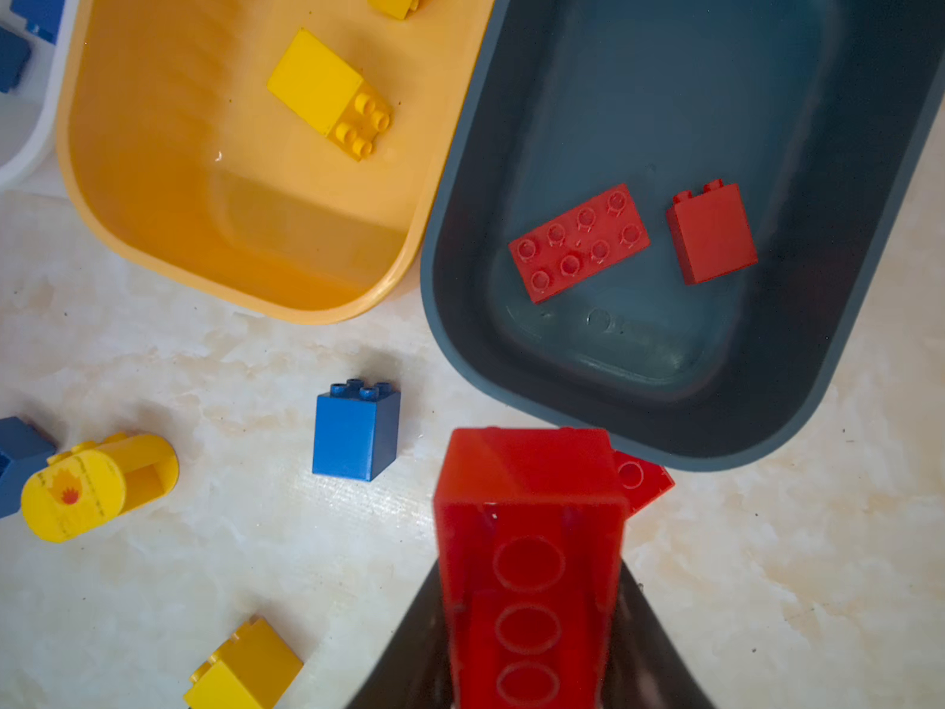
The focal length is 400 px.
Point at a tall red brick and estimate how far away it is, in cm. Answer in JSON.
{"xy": [712, 230], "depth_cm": 19.6}
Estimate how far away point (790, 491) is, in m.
0.22
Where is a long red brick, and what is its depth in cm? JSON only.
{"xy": [527, 490], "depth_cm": 6.3}
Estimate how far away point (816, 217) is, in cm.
18.1
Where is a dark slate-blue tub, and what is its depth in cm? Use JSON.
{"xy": [865, 217], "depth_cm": 15.2}
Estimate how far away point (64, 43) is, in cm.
16.5
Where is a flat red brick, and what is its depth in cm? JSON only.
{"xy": [579, 241], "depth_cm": 19.7}
